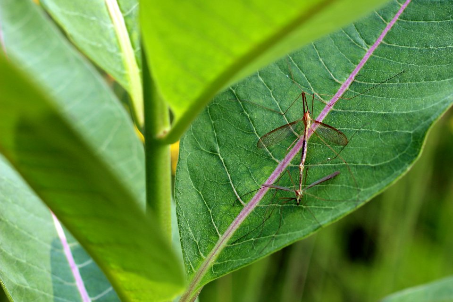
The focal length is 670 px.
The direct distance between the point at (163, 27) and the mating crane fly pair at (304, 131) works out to 7.7 centimetres.
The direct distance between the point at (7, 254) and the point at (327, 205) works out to 10.9 centimetres.
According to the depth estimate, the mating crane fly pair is 22.3 centimetres from the camera.
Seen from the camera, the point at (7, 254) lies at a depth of 22.5 centimetres.
